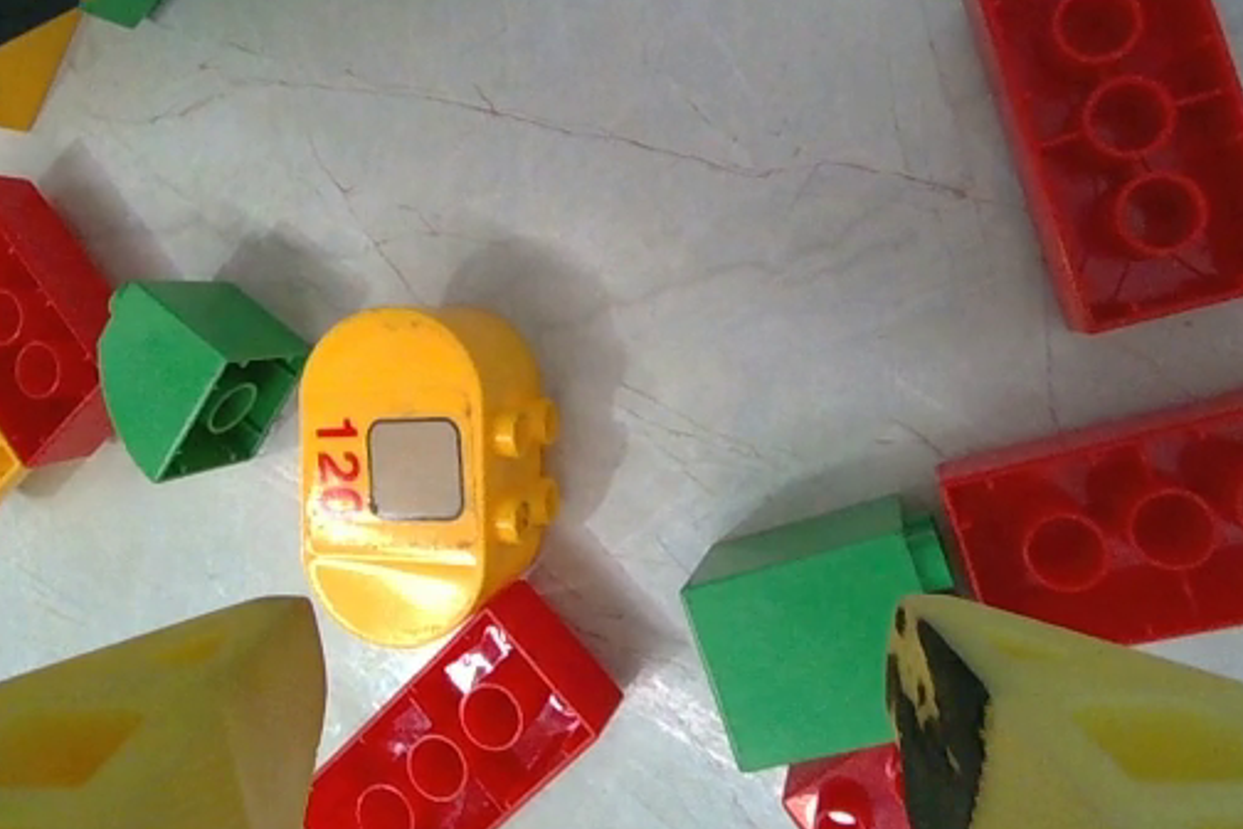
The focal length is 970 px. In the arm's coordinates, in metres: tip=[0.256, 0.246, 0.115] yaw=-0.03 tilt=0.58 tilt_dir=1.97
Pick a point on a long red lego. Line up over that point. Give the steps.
Long red lego: at (1150, 186)
Spot straight below the gripper: (738, 488)
Gap right in the image: about 0.070 m
Gap up in the image: about 0.053 m
Image right, in the arm's axes = (cos(yaw), sin(yaw)) = (cos(-0.03), sin(-0.03)) = (1.000, -0.030)
Image up, in the arm's axes = (-sin(yaw), cos(yaw)) = (0.030, 1.000)
Move = gap right * image right + gap up * image up = 0.070 * (1.000, -0.030) + 0.053 * (0.030, 1.000) = (0.072, 0.051) m
Target = tip + move = (0.256, 0.246) + (0.072, 0.051) = (0.328, 0.297) m
Length of the move = sqrt(0.072^2 + 0.051^2) = 0.088 m
Lined up to begin with (within 0.02 m)? 0.088 >= 0.02, so no
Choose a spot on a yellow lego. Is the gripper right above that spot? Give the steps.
Yellow lego: at (427, 420)
Spot straight below the gripper: (738, 488)
Gap right in the image: about -0.051 m
Gap up in the image: about 0.015 m
Image right, in the arm's axes = (cos(yaw), sin(yaw)) = (cos(-0.03), sin(-0.03)) = (1.000, -0.030)
Image up, in the arm's axes = (-sin(yaw), cos(yaw)) = (0.030, 1.000)
Move = gap right * image right + gap up * image up = -0.051 * (1.000, -0.030) + 0.015 * (0.030, 1.000) = (-0.051, 0.017) m
Target = tip + move = (0.256, 0.246) + (-0.051, 0.017) = (0.205, 0.263) m
Length of the move = sqrt((-0.051)^2 + 0.017^2) = 0.054 m
Lined up (within 0.02 m)? 0.054 >= 0.02, so no
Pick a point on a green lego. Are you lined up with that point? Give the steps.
Green lego: at (201, 366)
Spot straight below the gripper: (738, 488)
Gap right in the image: about -0.102 m
Gap up in the image: about 0.026 m
Image right, in the arm's axes = (cos(yaw), sin(yaw)) = (cos(-0.03), sin(-0.03)) = (1.000, -0.030)
Image up, in the arm's axes = (-sin(yaw), cos(yaw)) = (0.030, 1.000)
Move = gap right * image right + gap up * image up = -0.102 * (1.000, -0.030) + 0.026 * (0.030, 1.000) = (-0.101, 0.029) m
Target = tip + move = (0.256, 0.246) + (-0.101, 0.029) = (0.155, 0.275) m
Length of the move = sqrt((-0.101)^2 + 0.029^2) = 0.105 m
Lined up (within 0.02 m)? 0.105 >= 0.02, so no
